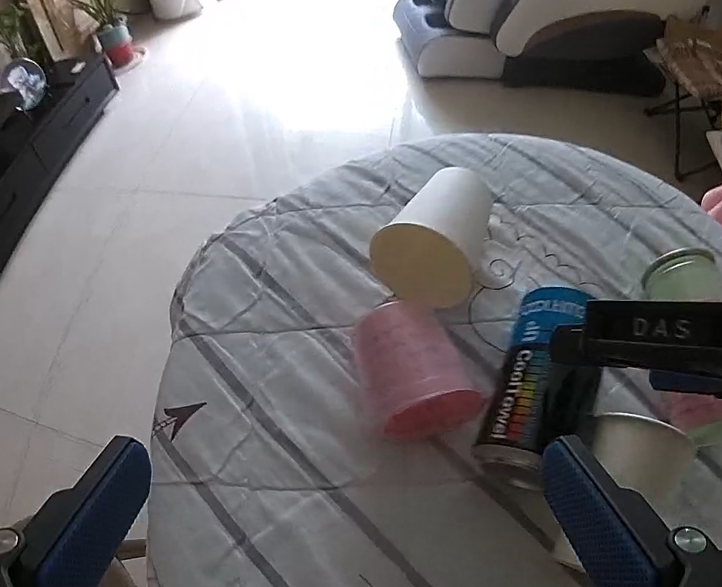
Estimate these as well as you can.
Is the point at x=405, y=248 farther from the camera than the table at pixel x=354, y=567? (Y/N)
Y

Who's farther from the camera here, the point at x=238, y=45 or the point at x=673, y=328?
The farther one is the point at x=238, y=45.

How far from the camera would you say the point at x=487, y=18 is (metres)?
It's about 1.43m away.

